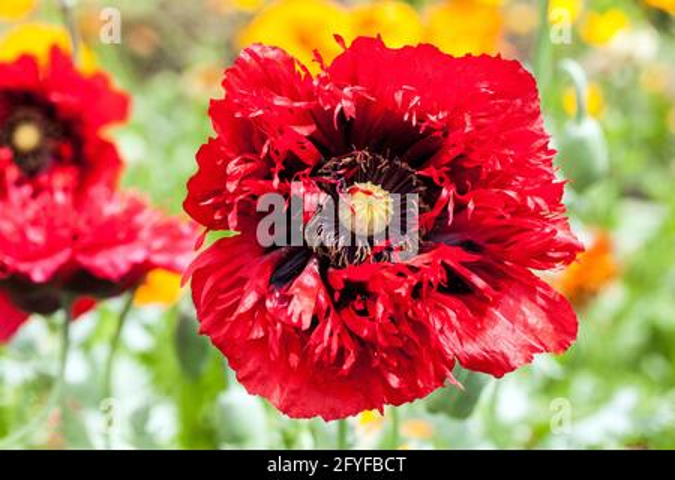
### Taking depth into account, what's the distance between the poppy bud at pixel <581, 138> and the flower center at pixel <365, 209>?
12.4 centimeters

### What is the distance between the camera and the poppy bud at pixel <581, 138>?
53.9 centimeters

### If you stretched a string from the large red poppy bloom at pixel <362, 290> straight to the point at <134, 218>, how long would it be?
11.3 centimeters

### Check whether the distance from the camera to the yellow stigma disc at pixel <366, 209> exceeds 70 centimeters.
no

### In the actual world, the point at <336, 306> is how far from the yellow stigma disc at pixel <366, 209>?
2.9 centimeters

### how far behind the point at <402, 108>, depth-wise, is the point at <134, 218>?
9.0 centimeters

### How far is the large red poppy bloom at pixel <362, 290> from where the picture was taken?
42.7 centimeters

